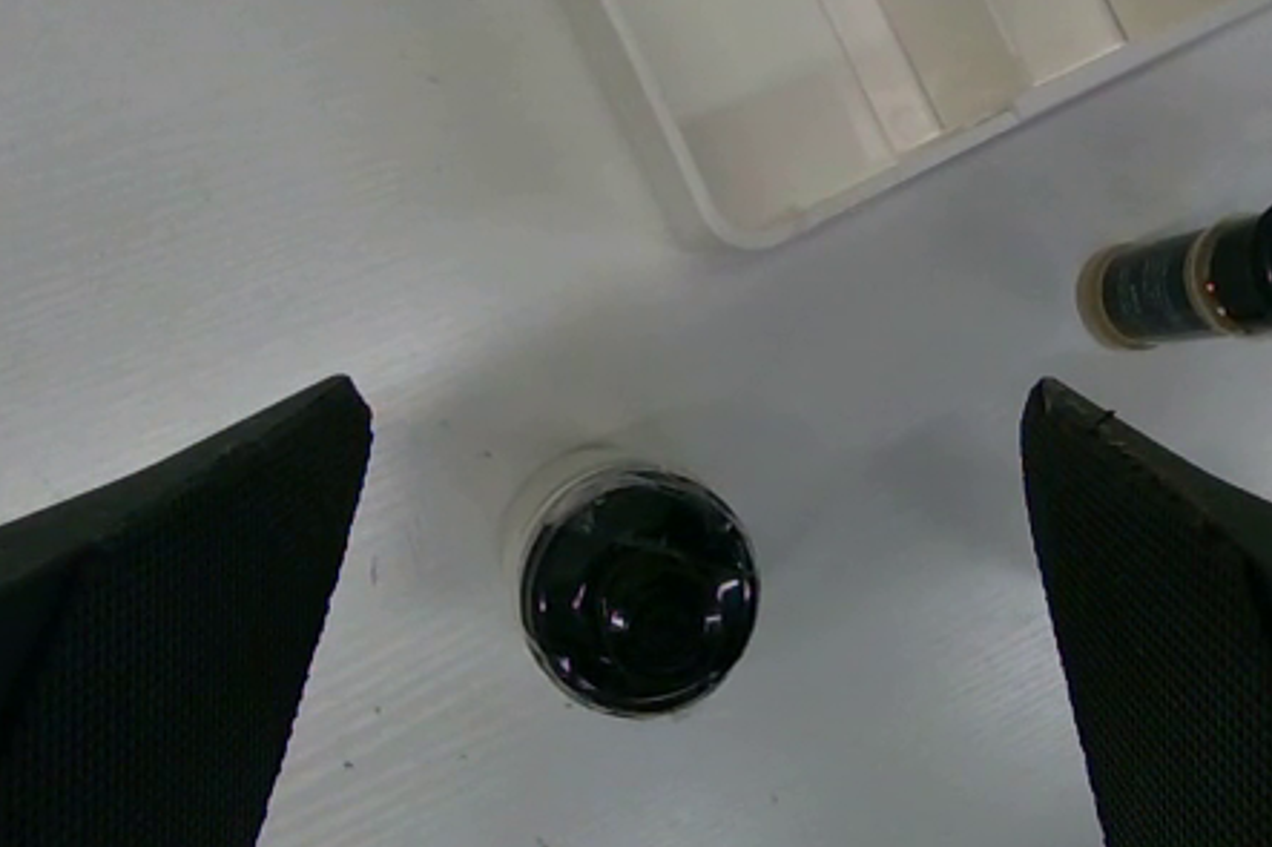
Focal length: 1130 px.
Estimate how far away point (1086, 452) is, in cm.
11.9
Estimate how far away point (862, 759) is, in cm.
38.4
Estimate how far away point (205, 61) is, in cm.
36.3
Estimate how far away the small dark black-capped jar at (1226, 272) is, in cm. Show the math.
Physical span ≈ 3.4 cm
Endpoints: (1223, 222), (1231, 333)
Span in the image = √((1231 − 1223)² + (333 − 222)²) = 111 px
Depth = focal length × physical span / span in the image = 1130 × 3.4 / 111 = 34.6 cm
